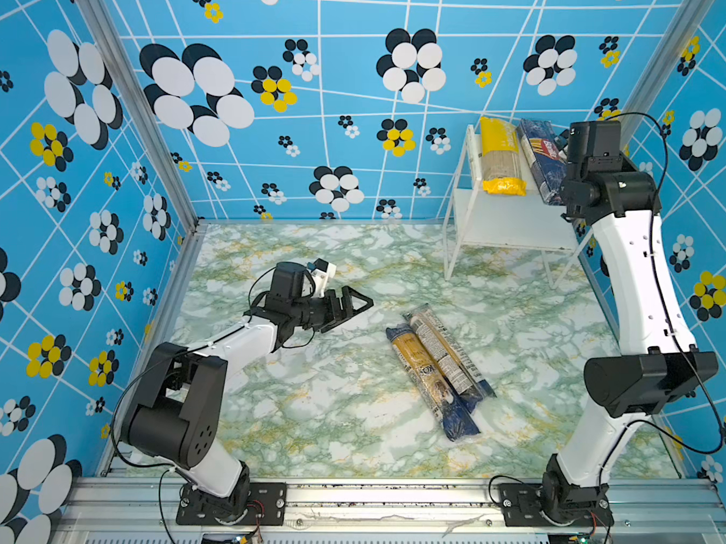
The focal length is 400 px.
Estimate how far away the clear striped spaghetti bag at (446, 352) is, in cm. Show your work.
Opposite edges: (410, 309), (481, 396)
Real span ≈ 25.1 cm
Span in pixels = √((481 − 410)² + (396 − 309)²) = 112 px
Distance from the camera = focal length × real span ÷ span in pixels = 400 × 25.1 ÷ 112 = 89.6 cm
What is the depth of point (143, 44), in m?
0.863
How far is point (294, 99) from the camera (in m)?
0.963
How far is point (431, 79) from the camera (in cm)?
92.4
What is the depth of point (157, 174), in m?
1.079
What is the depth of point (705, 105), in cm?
78.3
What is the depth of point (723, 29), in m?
0.745
